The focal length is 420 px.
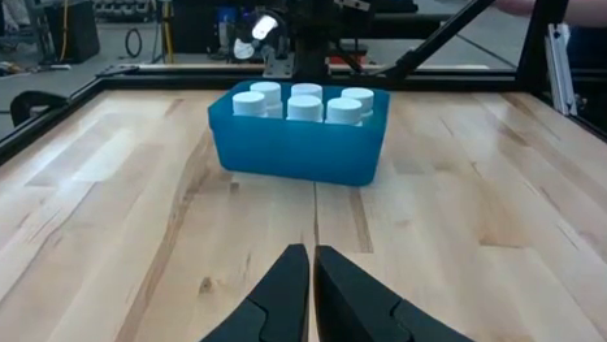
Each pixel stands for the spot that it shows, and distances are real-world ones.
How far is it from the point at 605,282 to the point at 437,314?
14.8 centimetres

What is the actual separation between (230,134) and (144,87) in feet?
1.230

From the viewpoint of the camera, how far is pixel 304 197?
44.3 cm

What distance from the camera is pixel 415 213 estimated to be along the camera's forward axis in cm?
42.3

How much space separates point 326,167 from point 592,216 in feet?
0.865

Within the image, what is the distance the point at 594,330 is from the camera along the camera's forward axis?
0.302m

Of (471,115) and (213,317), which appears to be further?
(471,115)

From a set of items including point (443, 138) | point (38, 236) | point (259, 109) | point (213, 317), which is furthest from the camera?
point (443, 138)

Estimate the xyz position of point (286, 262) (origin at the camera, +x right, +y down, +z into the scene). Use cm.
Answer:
(-0.4, 2.0, 9.3)

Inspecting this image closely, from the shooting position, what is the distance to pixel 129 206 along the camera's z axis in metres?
0.419

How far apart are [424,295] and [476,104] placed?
0.445 m

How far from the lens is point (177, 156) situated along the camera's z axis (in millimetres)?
517

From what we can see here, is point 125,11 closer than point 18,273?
No

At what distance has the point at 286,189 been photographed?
1.494 ft

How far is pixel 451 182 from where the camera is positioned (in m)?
0.480

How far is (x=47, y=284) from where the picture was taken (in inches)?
12.57

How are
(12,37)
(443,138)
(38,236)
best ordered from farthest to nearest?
(12,37)
(443,138)
(38,236)

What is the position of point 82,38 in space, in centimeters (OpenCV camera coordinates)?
(-185.8, -111.4, 343.8)

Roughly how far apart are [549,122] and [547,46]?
0.542 feet

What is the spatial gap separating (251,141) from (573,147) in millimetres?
417

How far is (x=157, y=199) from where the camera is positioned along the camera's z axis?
16.93 inches

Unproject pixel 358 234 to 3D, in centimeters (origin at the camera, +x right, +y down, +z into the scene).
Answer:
(4.9, 5.9, 39.0)

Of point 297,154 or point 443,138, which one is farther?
point 443,138
